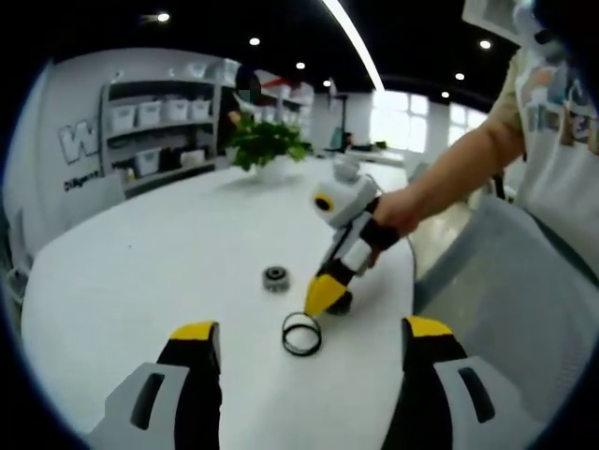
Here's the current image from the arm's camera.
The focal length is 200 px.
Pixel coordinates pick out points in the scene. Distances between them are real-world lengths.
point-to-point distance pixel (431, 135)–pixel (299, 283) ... 526 centimetres
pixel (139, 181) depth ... 141 centimetres
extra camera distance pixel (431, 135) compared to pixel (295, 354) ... 361 centimetres
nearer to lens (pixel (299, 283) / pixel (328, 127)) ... pixel (299, 283)
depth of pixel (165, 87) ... 134 centimetres
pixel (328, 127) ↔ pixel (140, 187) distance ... 457 centimetres
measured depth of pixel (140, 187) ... 169 centimetres
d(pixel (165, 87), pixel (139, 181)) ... 110 centimetres
